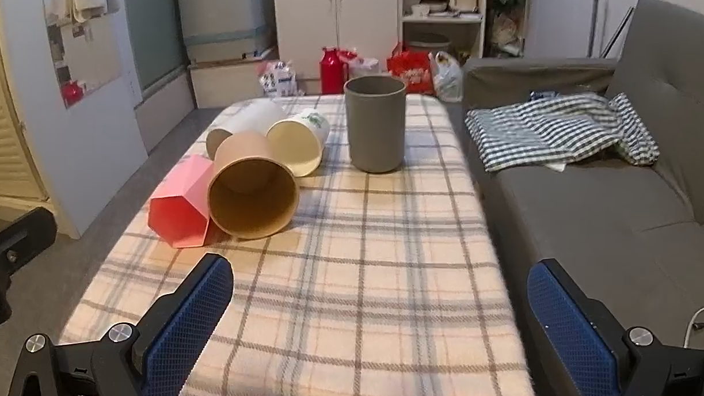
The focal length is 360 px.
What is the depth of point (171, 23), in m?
1.67
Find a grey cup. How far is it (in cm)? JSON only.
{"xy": [376, 124], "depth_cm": 39.1}
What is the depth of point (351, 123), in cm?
40.5
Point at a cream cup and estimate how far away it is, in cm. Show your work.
Location: (298, 140)
Edge pixels: (282, 119), (322, 159)
Size in the image = √((322 - 282)² + (159 - 119)²) = 57 px
Real size ≈ 6.6 cm
Distance = focal length × real size / size in the image = 360 × 6.6 / 57 = 41.7 cm
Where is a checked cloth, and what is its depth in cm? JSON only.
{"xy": [560, 125], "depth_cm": 87.2}
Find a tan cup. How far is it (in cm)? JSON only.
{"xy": [252, 190], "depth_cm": 37.3}
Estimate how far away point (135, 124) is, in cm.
136.0
